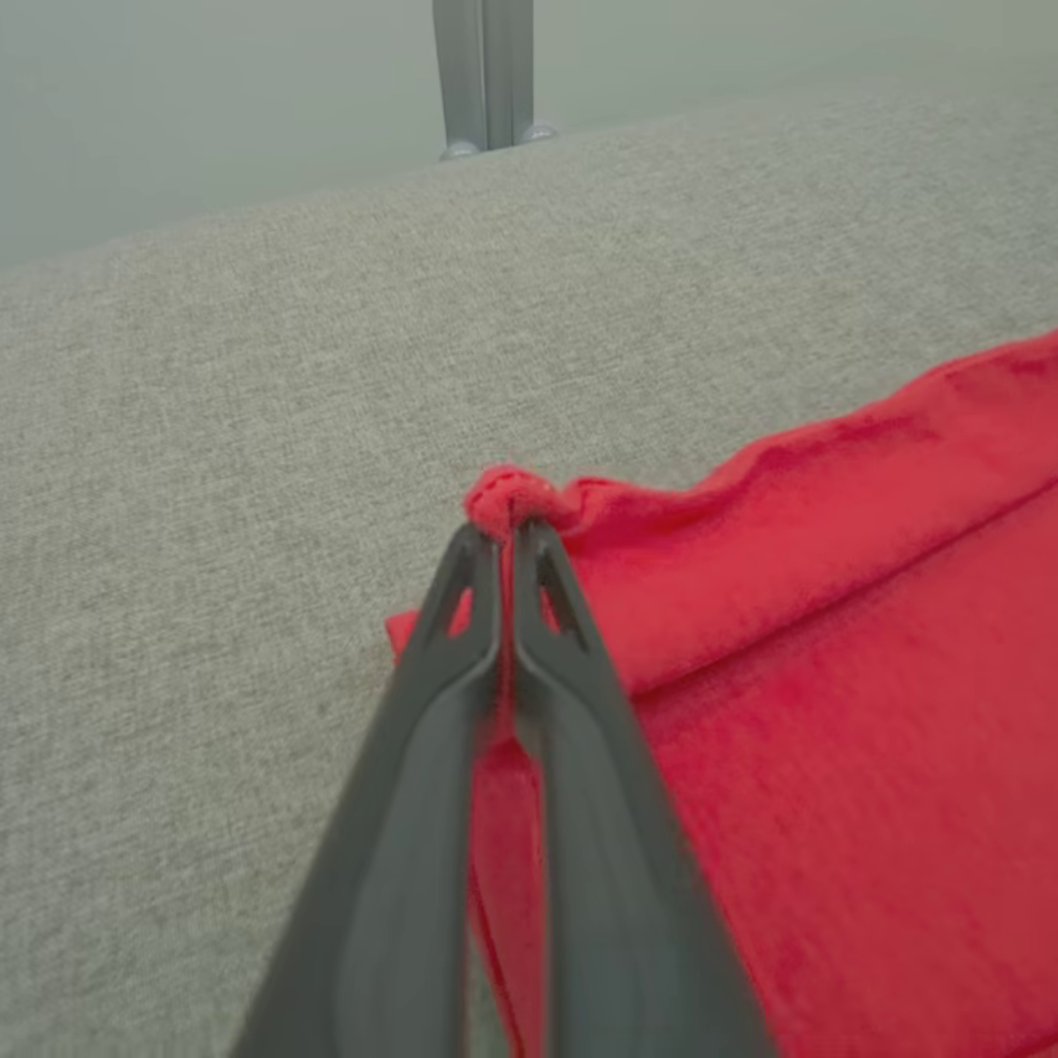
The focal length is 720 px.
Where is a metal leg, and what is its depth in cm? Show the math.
Position in the image: (484, 74)
Opposite edges: (439, 78), (532, 77)
Apparent size = √((532 - 439)² + (78 - 77)²) = 93 px
Actual size ≈ 7.3 cm
Distance = focal length · actual size / apparent size = 720 · 7.3 / 93 = 56.5 cm
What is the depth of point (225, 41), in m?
0.468
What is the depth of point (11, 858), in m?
0.118
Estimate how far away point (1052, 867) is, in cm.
10.9
